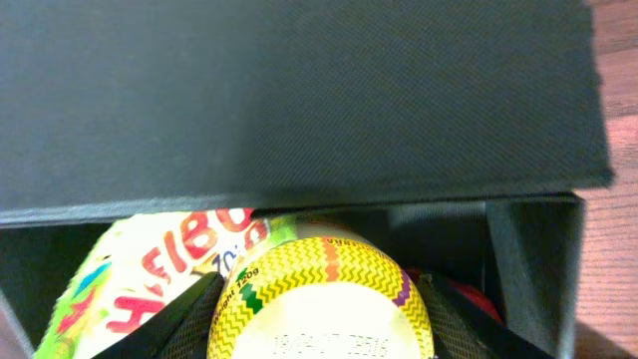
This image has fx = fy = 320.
Query: Looking at this photo, is the packet at (324,298) or the Haribo bag at (150,279) farther from where the picture was taken?
Result: Haribo bag
Query: Could you tell me how far apart the lid at (298,100) and the Haribo bag at (150,279) really are, in meters? Just the number.
Result: 0.122
Query: hey which is further back, pixel (60,254) or the lid at (298,100)
Result: pixel (60,254)
Query: Measure pixel (132,37) to the packet at (324,298), straight line. Give it in meters. Just the number.
Result: 0.096
Query: Now find how far pixel (161,165) is from pixel (567,74). Give it in meters. Just the number.
Result: 0.097
Query: I need to know if pixel (444,117) is closer than 0.17 metres to the camera. Answer yes or no.
Result: Yes
